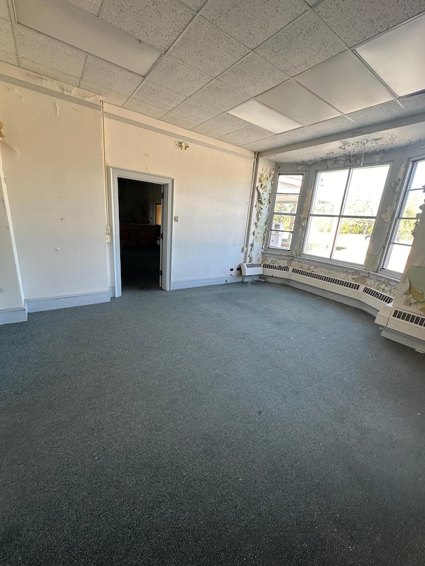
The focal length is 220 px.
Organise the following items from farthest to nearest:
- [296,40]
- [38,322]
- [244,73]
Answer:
[38,322] > [244,73] > [296,40]

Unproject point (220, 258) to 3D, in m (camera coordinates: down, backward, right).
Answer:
(-0.55, -5.05, 0.19)

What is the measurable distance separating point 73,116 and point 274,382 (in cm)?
398

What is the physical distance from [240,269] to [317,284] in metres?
1.75

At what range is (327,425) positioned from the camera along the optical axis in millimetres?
1717

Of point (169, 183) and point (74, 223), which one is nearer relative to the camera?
point (74, 223)

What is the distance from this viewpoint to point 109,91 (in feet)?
9.34

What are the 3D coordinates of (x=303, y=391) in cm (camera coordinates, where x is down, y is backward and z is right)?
(99, -204, 83)

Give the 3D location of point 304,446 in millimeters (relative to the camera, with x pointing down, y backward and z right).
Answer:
(1126, -1542, 634)

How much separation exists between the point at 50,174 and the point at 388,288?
5302 mm

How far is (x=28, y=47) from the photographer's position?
2.14 meters

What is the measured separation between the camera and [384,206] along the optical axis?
387 cm

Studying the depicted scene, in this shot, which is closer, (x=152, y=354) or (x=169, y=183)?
(x=152, y=354)

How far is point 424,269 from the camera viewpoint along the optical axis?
2.82 metres

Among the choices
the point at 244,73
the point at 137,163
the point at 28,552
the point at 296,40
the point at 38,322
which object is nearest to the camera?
the point at 28,552

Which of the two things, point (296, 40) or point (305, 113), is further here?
point (305, 113)

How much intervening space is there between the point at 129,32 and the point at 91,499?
10.9ft

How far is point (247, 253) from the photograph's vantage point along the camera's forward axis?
17.9 ft

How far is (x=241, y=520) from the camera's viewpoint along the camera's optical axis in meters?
1.13

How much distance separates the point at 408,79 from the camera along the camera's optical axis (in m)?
2.15

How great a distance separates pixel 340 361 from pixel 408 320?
49.5 inches

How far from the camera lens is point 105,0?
5.27ft

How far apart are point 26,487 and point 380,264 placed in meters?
5.04
